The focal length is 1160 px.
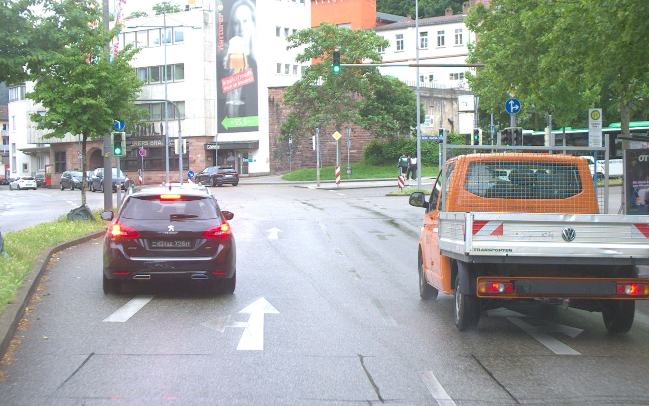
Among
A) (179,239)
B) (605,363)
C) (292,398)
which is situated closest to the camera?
(292,398)

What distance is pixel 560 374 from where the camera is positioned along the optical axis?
988 centimetres

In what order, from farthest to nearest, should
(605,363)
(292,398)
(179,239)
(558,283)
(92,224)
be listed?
1. (92,224)
2. (179,239)
3. (558,283)
4. (605,363)
5. (292,398)

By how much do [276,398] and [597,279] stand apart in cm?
385

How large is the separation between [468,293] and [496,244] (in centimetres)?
232

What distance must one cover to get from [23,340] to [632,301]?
19.1 feet

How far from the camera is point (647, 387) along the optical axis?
9.17m

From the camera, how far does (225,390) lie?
28.5 feet

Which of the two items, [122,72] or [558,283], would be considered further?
[122,72]

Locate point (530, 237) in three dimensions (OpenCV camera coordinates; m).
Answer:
(1.91, 0.35, 10.65)

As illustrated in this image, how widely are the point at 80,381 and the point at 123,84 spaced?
85.1 feet

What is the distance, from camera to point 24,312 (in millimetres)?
12559

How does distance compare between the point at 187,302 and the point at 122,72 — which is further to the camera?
the point at 122,72

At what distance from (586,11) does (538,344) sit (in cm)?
1712

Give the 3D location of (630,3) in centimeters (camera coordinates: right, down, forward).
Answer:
(627, -394, 2360)

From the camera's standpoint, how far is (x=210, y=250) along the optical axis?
47.7 ft

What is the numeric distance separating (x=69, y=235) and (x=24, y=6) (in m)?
10.0

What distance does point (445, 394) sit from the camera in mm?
8651

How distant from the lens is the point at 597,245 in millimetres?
10681

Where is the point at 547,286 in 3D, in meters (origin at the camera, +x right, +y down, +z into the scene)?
(2.13, 0.82, 10.95)

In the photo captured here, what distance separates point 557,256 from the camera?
10.6m

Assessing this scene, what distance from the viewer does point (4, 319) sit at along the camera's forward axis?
11.6 metres

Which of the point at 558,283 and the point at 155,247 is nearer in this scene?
the point at 558,283
